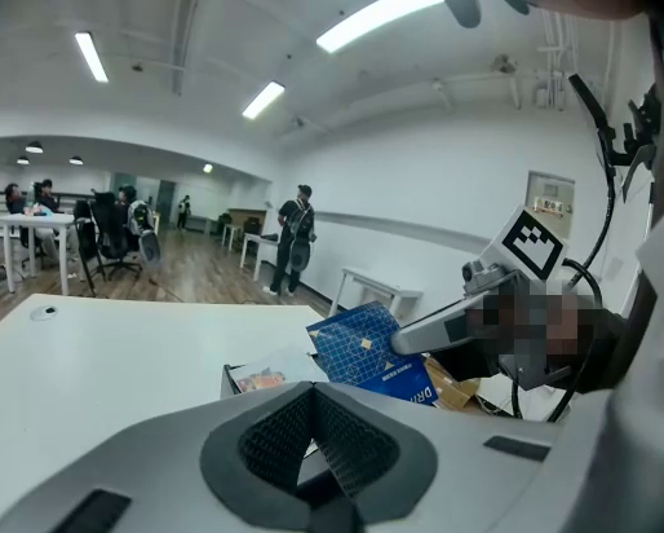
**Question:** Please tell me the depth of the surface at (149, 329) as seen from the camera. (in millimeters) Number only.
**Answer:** 266

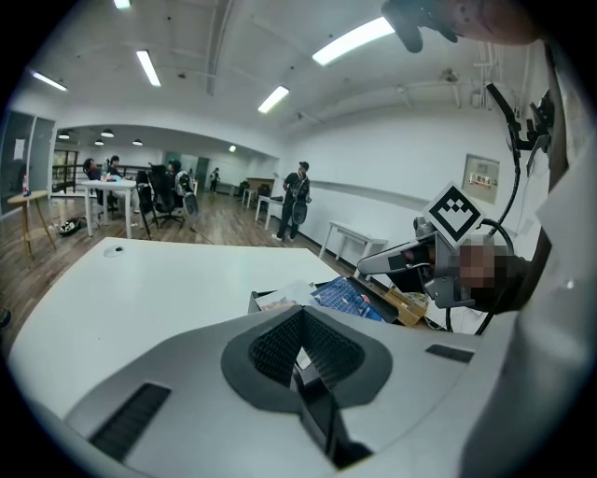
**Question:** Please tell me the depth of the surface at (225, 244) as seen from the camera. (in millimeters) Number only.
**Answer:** 2103

